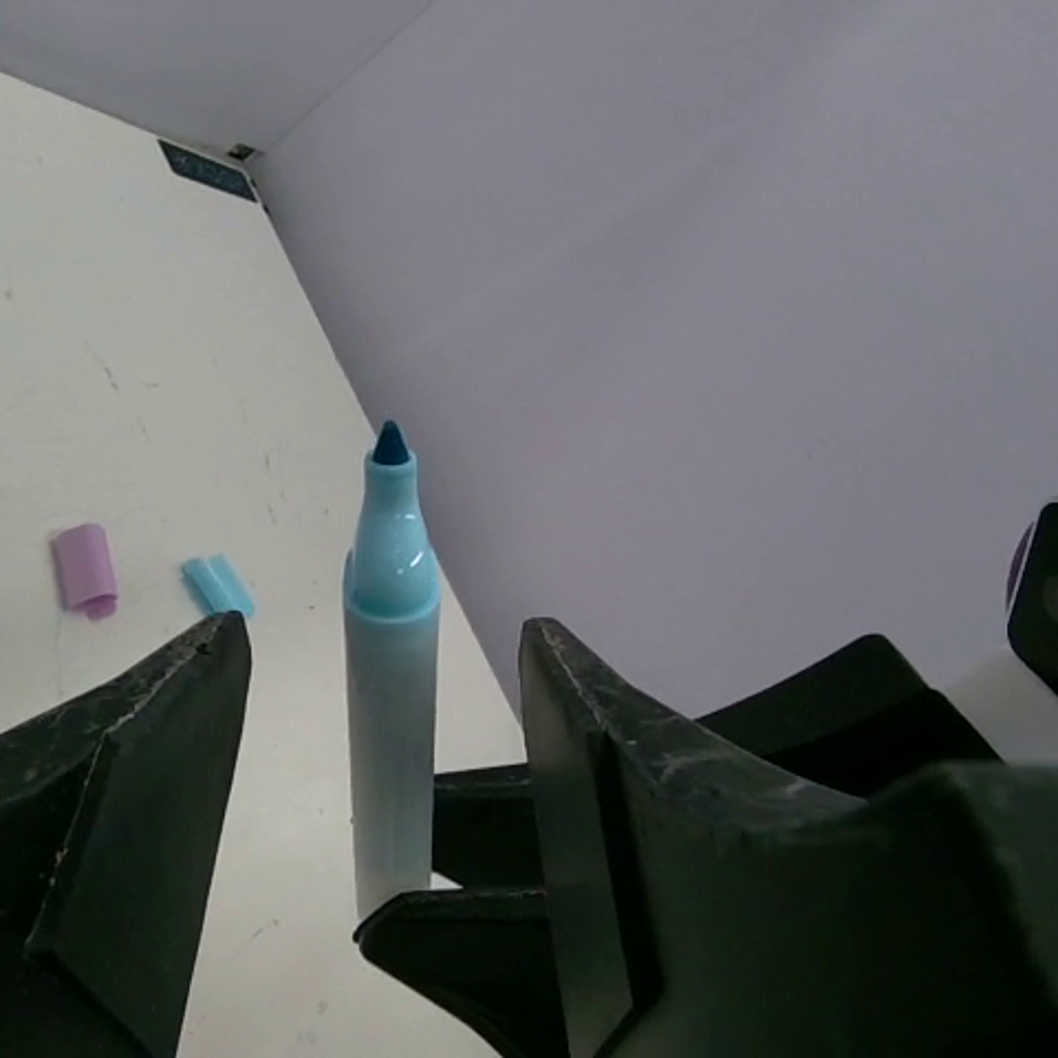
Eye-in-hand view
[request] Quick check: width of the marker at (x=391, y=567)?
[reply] 0.5 inches
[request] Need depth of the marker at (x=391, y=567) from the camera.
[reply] 4.9 inches
